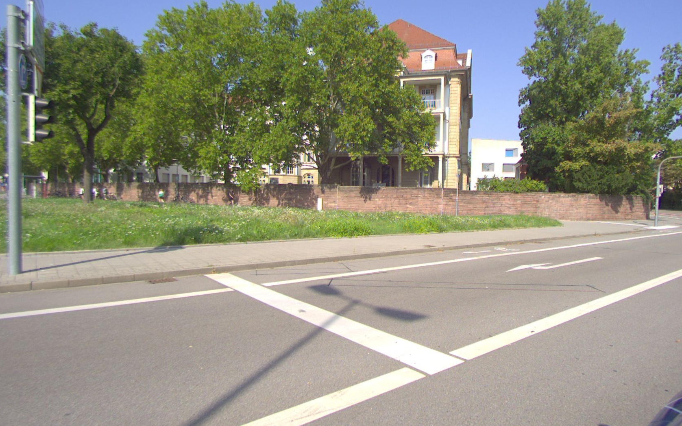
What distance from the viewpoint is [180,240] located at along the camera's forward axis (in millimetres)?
11309

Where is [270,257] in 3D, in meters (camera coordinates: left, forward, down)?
(1.74, 10.04, 1.04)

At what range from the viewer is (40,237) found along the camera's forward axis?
32.9ft

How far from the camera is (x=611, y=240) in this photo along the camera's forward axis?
16907 mm

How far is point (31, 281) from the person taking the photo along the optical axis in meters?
6.96

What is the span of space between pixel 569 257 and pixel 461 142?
140ft

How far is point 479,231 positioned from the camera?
18546 mm

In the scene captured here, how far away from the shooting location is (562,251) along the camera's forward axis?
12.8m

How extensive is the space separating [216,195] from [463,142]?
33827mm

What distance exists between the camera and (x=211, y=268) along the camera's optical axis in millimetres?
8671

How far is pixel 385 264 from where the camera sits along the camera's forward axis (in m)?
9.87

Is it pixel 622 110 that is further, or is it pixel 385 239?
pixel 622 110

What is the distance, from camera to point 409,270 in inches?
354

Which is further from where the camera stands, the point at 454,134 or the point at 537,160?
the point at 537,160

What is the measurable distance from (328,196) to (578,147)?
76.2 feet

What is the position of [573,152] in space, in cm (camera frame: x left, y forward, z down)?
(-2143, 3647, -536)

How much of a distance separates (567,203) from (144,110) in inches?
1450

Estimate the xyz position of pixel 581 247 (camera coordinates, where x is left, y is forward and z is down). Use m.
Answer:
(-8.43, 13.89, 1.16)

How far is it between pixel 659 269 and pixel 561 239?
27.2 ft

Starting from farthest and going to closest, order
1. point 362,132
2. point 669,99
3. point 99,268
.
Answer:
1. point 669,99
2. point 362,132
3. point 99,268

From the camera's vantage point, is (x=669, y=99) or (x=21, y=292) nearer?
(x=21, y=292)

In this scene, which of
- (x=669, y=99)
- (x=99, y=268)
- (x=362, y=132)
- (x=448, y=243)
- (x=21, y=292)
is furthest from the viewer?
(x=669, y=99)

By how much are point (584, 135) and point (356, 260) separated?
3478 centimetres
